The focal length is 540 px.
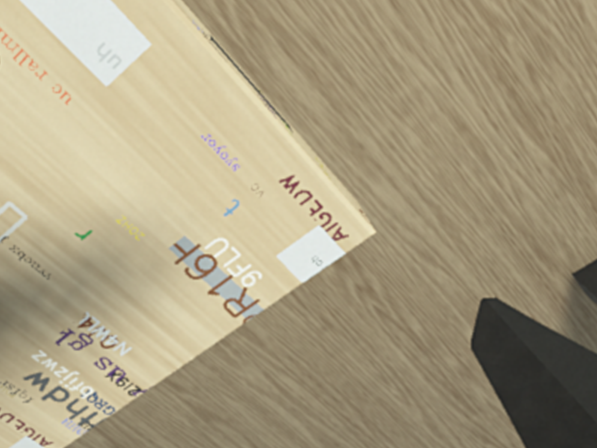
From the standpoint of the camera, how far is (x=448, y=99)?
108.5 centimetres

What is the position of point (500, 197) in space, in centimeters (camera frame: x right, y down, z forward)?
(39.7, -5.9, 122.0)

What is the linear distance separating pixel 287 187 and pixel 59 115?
88 millimetres

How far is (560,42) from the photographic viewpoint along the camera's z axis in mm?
1070

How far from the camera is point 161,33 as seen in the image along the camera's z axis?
0.17 metres

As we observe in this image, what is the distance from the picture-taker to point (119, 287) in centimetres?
21.6

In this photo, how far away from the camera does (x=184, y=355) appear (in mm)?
240

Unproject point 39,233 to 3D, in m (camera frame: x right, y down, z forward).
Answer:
(-0.100, 0.004, 0.197)

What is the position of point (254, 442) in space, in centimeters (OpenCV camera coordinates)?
(-12.6, 57.0, 148.0)

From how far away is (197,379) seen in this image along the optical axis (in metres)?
1.34

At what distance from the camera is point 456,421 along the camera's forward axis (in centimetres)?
155.4

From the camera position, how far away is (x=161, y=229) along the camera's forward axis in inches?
8.12

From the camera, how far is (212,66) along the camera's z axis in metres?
0.18
